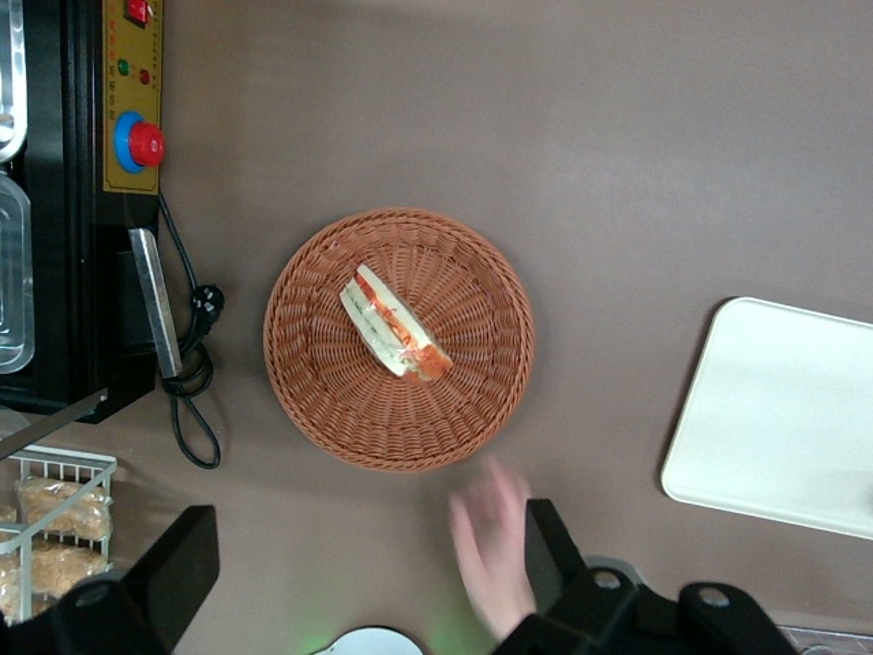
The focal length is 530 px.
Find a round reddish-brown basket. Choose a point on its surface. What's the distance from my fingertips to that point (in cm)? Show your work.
Where the fingertips would meet: pixel (400, 504), depth ~ 16.3 cm
Round reddish-brown basket: pixel (464, 396), depth ~ 63.0 cm
Forward = object depth - fingertip depth = 63.0 - 16.3 = 46.7 cm
Right of the fingertips ~ 4.1 cm
Down from the fingertips ~ 2.1 cm
Straight-line distance = sqrt(forward**2 + right**2 + down**2) = sqrt(46.7**2 + 4.1**2 + 2.1**2) = 46.9 cm
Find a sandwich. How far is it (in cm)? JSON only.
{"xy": [393, 322], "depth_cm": 53.9}
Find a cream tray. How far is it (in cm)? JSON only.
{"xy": [791, 425], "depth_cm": 64.5}
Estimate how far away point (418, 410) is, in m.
0.635
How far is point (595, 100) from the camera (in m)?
0.570
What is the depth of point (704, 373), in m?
0.632
